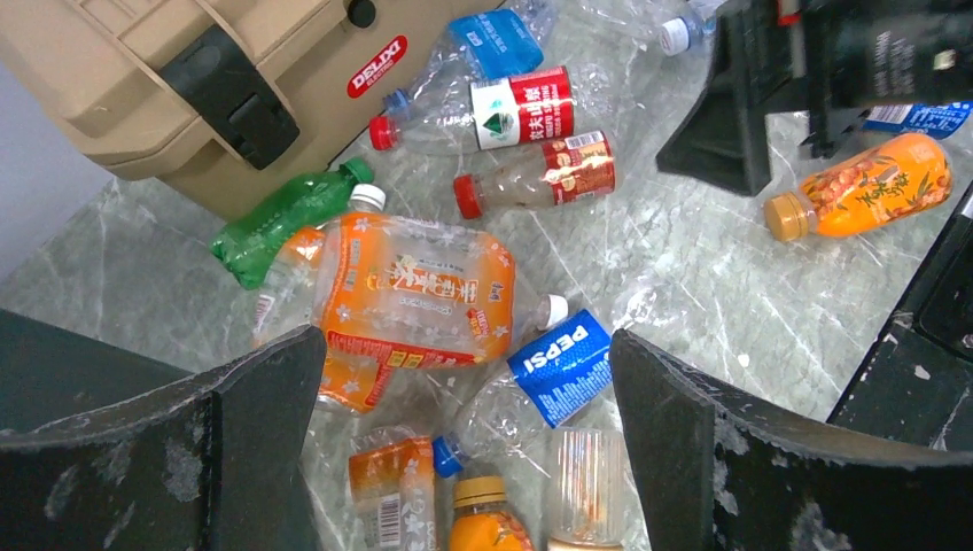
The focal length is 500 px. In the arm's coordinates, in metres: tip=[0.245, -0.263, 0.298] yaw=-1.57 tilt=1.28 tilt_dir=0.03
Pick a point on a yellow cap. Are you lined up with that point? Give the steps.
Yellow cap: pixel (477, 490)
Where the gripper would land if lowered straight down: (514, 427)
Error right in the picture ≈ -0.026 m
Error up in the picture ≈ -0.047 m
Picture right, in the arm's axes = (cos(yaw), sin(yaw)) = (cos(-1.57), sin(-1.57)) = (0.001, -1.000)
Picture up, in the arm's axes = (-sin(yaw), cos(yaw)) = (1.000, 0.001)
Move = error right × picture right + error up × picture up = -0.026 × (0.001, -1.000) + (-0.047) × (1.000, 0.001) = (-0.047, 0.026) m
New position = tip + move = (0.245, -0.263) + (-0.047, 0.026) = (0.198, -0.237) m
Length of the move = √((-0.047)² + 0.026²) = 0.054 m
Lined up (within 0.02 m)? 0.054 ≥ 0.02, so no
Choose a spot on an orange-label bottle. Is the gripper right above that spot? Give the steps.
Orange-label bottle: pixel (889, 183)
Where the gripper would land if lowered straight down: (514, 427)
Error right in the picture ≈ 0.290 m
Error up in the picture ≈ 0.171 m
Picture right, in the arm's axes = (cos(yaw), sin(yaw)) = (cos(-1.57), sin(-1.57)) = (0.001, -1.000)
Picture up, in the arm's axes = (-sin(yaw), cos(yaw)) = (1.000, 0.001)
Move = error right × picture right + error up × picture up = 0.290 × (0.001, -1.000) + 0.171 × (1.000, 0.001) = (0.171, -0.290) m
New position = tip + move = (0.245, -0.263) + (0.171, -0.290) = (0.416, -0.553) m
Length of the move = √(0.171² + (-0.290)²) = 0.337 m
Lined up (within 0.02 m)? 0.337 ≥ 0.02, so no
